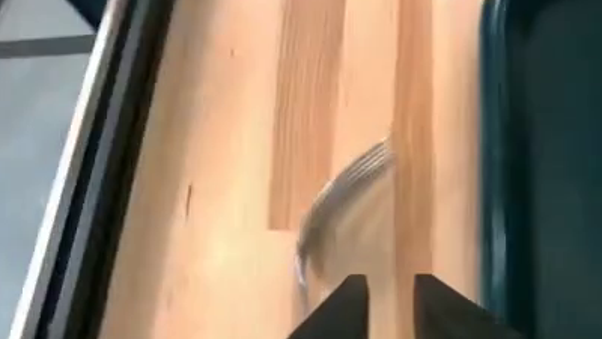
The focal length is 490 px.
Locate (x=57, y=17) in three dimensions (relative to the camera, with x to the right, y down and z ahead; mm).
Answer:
(-805, -502, 1762)

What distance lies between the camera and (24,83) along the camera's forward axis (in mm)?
1669

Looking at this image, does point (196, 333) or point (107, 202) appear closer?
point (196, 333)

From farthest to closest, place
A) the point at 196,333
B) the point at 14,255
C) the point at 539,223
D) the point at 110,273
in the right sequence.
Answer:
the point at 14,255, the point at 110,273, the point at 196,333, the point at 539,223

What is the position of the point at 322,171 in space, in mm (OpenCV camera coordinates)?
(10, 1, 215)

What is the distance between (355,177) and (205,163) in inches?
2.85

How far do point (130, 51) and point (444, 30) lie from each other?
15.4cm

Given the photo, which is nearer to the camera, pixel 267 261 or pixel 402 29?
pixel 267 261

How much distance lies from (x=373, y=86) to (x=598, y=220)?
0.111 meters

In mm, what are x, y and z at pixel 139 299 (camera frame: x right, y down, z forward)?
(-69, 56, 213)

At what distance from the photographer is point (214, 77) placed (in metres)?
0.255

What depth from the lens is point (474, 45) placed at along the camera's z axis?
22.2 cm

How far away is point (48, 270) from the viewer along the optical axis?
0.209m

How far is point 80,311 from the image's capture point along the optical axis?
20.6 centimetres

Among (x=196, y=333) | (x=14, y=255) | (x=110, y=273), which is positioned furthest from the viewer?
(x=14, y=255)

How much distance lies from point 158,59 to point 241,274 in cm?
12.9

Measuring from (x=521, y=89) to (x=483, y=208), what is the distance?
6.2cm

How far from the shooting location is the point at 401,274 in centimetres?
18.5

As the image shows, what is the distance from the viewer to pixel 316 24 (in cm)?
25.3

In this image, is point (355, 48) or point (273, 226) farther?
point (355, 48)

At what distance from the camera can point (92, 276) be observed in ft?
0.701

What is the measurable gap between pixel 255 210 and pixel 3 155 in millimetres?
1599

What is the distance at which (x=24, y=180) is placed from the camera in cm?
149.7
